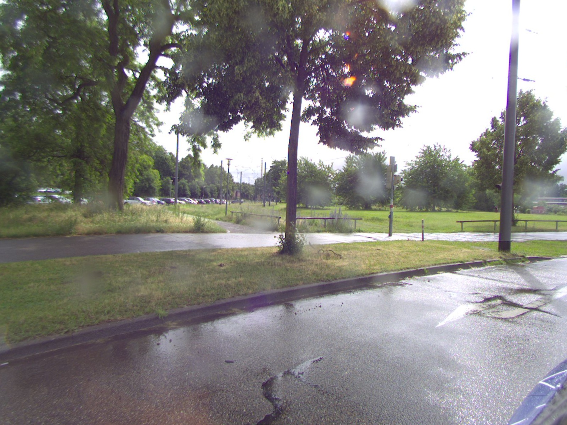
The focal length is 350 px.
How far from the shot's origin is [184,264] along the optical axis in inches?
293

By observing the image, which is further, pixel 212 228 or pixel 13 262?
pixel 212 228

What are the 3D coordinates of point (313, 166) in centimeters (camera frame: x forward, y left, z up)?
(5817, -498, 719)

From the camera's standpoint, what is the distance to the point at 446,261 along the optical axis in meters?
9.02

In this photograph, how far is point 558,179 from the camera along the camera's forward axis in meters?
24.5

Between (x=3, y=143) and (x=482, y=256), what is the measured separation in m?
24.8

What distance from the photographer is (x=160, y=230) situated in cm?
1329

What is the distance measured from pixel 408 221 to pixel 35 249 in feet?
82.5

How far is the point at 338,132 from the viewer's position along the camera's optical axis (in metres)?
9.49

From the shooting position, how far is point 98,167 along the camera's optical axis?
2251 centimetres

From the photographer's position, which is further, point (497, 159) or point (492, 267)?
point (497, 159)

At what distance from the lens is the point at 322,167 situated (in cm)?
6078

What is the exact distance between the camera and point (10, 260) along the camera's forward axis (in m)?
7.41

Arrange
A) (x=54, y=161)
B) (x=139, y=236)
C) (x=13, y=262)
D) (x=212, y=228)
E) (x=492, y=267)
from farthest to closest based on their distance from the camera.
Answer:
(x=54, y=161), (x=212, y=228), (x=139, y=236), (x=492, y=267), (x=13, y=262)

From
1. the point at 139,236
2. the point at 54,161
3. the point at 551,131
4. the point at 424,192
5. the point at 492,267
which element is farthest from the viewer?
the point at 424,192

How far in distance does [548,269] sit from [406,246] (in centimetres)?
406

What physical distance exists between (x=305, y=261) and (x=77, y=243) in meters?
6.59

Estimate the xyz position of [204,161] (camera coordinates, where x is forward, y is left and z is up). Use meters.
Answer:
(15.65, 3.55, 2.22)

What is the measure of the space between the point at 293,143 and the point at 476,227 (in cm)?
1985

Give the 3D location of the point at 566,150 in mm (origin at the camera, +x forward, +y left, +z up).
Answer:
(23855, -18471, 3910)

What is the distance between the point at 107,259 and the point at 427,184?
48176mm

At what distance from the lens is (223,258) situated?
8.60 meters

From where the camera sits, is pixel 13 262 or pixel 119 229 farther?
pixel 119 229
